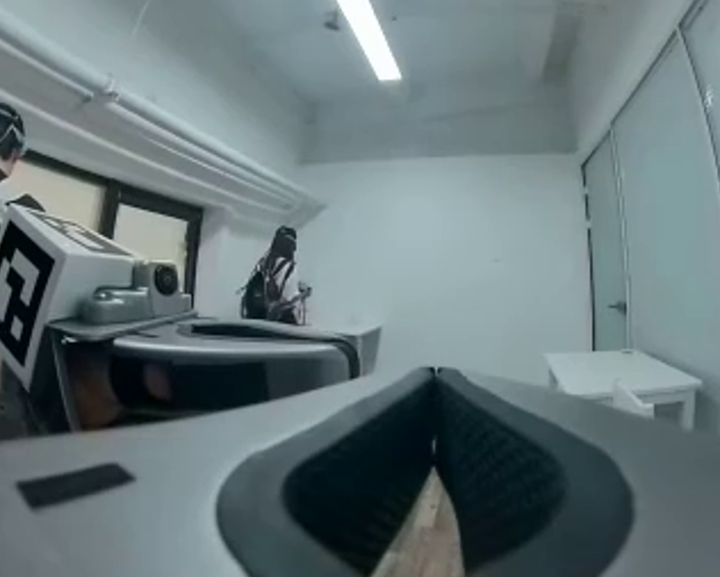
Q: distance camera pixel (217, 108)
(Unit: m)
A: Approximately 2.772 metres
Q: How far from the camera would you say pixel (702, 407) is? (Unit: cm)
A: Approximately 112.8 centimetres
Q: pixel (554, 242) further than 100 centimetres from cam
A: Yes
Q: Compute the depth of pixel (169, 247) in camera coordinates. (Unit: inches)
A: Approximately 122.7 inches
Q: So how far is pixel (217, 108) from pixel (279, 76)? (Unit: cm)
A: Approximately 105.7 centimetres
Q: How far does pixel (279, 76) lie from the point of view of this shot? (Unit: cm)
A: Approximately 340.3 centimetres
